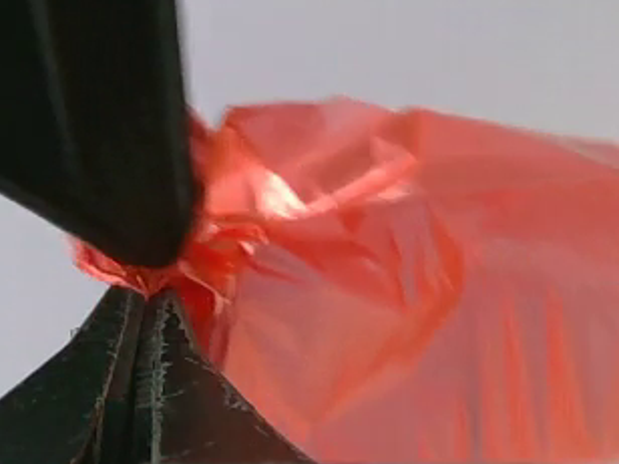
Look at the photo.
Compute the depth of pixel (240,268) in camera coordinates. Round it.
15 centimetres
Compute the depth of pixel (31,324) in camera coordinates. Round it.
55 centimetres
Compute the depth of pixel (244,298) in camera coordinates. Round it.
15 centimetres
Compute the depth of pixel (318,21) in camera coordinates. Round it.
61 centimetres
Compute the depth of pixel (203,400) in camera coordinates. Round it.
9 centimetres
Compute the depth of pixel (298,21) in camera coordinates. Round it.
61 centimetres
